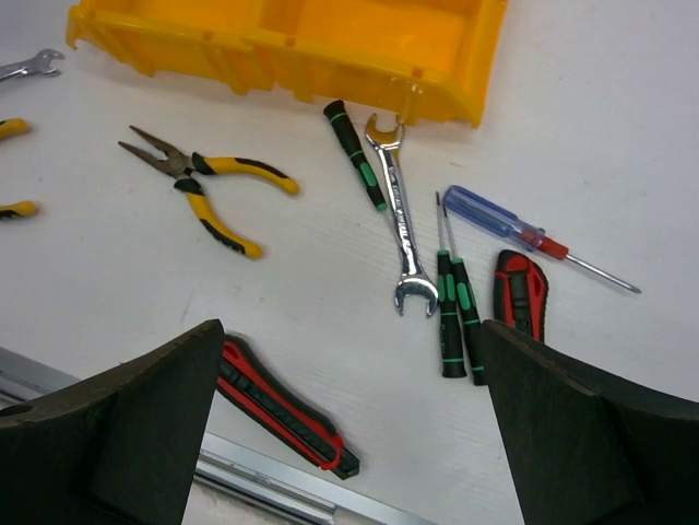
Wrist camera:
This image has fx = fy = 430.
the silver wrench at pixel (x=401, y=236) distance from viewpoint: 0.345 meters
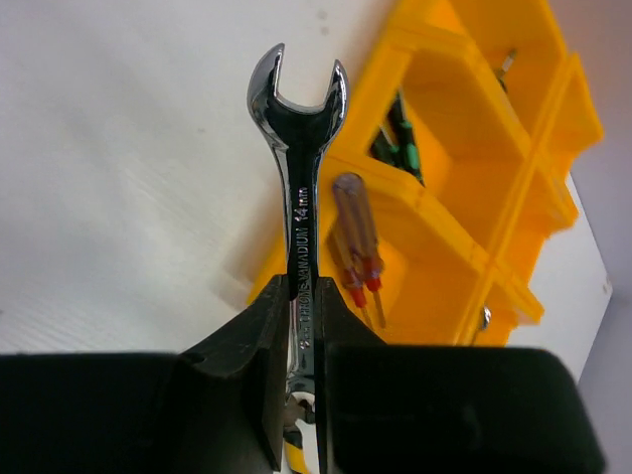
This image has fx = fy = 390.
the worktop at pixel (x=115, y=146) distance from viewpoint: 0.228 meters
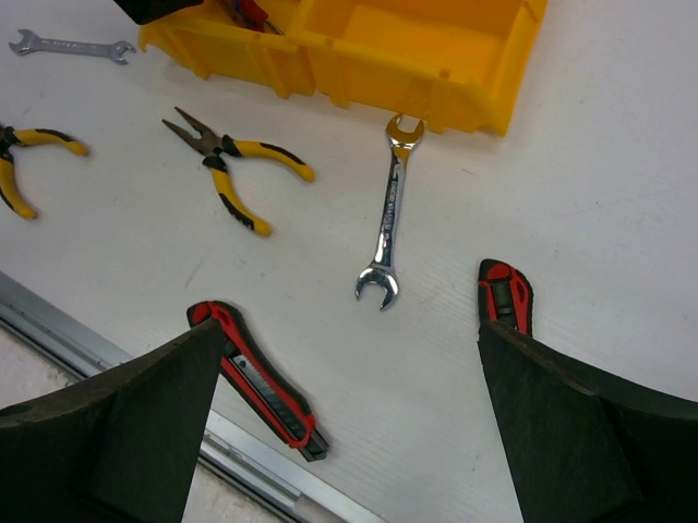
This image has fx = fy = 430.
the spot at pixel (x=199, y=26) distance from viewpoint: 0.337 meters
